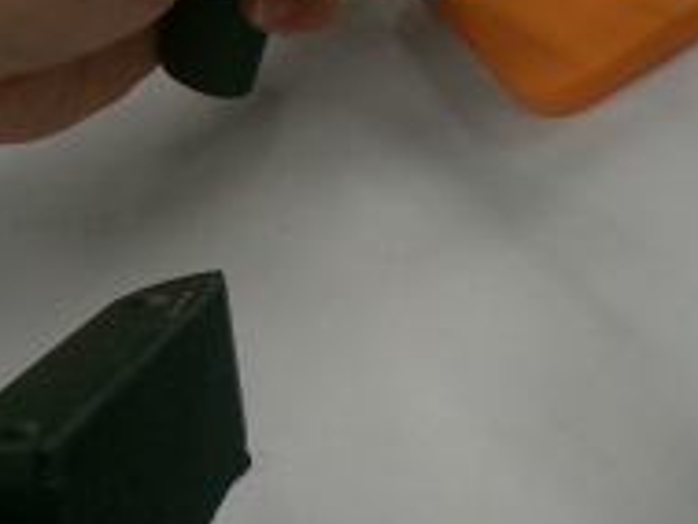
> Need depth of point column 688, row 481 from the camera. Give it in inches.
5.5in
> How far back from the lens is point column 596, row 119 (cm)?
19.5cm
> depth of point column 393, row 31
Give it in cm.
24.5cm
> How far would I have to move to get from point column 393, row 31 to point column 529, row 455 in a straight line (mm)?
140mm
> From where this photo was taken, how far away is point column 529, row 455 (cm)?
15.6cm
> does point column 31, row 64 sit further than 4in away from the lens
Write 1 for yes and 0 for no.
1
